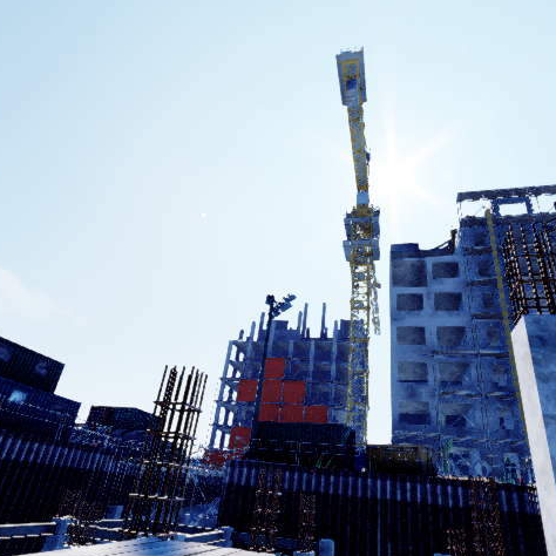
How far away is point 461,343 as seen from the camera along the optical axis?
41.6 m

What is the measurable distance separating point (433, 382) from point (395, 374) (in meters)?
3.64

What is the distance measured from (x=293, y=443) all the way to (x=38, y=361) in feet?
57.1

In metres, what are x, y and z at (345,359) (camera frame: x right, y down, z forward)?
(13.73, 16.55, 72.91)

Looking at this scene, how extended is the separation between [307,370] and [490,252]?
112ft

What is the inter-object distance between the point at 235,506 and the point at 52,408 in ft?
40.8

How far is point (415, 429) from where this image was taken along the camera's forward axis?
33.4 meters

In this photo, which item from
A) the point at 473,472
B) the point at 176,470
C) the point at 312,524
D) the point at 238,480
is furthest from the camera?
the point at 473,472

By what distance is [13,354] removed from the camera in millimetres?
23720

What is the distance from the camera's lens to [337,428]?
21.7 metres

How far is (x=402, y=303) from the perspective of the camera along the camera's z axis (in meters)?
44.0

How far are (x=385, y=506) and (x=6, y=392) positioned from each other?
20.8m

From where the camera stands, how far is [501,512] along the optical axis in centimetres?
1660

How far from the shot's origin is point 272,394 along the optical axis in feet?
203

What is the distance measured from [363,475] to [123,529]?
1764 cm

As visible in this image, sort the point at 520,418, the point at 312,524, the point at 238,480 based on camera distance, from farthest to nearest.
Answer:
the point at 520,418
the point at 238,480
the point at 312,524

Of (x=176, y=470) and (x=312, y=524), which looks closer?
(x=176, y=470)

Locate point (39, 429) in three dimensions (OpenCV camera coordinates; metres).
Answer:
(-13.72, 8.93, 22.10)

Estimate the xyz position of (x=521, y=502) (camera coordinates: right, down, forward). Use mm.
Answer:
(11853, 10937, 16593)

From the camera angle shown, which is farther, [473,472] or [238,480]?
[473,472]

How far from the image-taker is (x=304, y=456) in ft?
71.0

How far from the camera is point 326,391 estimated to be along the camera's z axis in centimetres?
6482

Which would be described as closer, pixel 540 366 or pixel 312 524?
pixel 540 366
